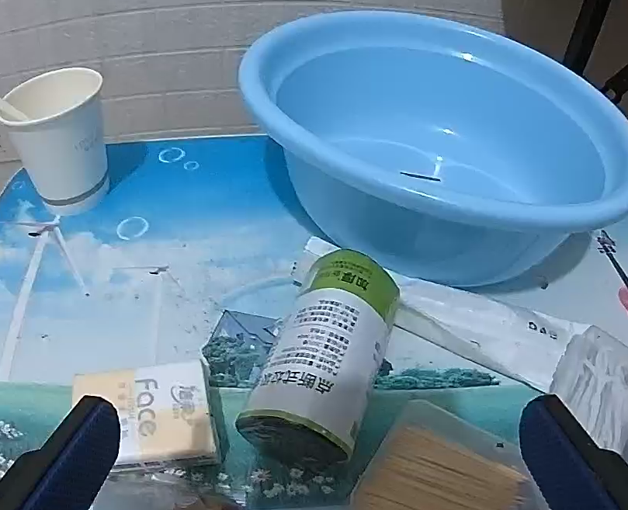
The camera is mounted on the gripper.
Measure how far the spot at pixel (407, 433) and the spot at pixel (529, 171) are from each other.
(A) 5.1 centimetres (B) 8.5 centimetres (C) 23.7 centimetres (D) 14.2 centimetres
C
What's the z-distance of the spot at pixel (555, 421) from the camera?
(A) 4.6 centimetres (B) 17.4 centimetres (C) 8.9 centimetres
C
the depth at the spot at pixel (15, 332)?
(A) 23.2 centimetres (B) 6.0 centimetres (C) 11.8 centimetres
A
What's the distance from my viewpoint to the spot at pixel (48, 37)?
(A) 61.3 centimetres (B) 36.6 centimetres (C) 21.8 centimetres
A
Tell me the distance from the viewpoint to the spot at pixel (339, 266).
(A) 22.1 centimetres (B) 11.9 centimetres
A
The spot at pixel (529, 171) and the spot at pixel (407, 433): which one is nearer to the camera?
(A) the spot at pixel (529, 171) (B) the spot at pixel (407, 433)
B
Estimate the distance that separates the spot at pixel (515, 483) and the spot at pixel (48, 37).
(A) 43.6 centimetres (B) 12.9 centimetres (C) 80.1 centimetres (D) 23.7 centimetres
C
